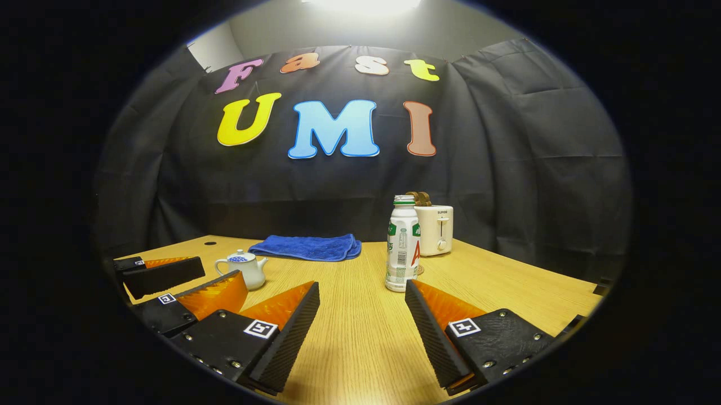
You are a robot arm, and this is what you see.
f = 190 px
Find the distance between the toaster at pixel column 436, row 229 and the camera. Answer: 47.8 cm
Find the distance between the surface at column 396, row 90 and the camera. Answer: 67.6 cm
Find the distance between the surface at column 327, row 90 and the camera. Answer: 62.4 cm
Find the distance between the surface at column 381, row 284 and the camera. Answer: 33.0 cm
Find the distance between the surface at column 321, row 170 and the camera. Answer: 63.6 cm
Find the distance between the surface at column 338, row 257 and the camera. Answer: 48.0 cm
